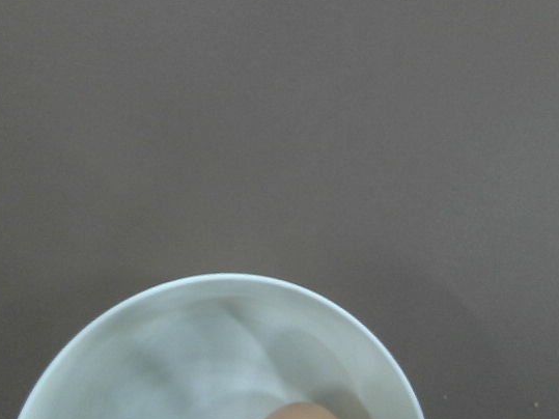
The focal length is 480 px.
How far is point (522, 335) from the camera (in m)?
0.20
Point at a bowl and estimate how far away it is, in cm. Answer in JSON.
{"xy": [187, 363], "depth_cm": 17.2}
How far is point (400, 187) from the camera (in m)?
0.20
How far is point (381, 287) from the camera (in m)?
0.19
